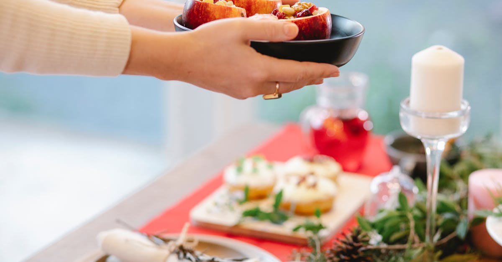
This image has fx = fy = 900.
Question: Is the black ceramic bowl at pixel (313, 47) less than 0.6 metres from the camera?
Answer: no

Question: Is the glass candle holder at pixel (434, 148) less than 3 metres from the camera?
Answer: yes

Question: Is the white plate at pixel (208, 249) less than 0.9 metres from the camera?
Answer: no

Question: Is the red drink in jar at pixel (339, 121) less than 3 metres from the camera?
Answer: yes

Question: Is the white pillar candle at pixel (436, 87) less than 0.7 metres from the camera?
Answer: no

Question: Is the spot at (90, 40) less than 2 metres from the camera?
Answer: yes

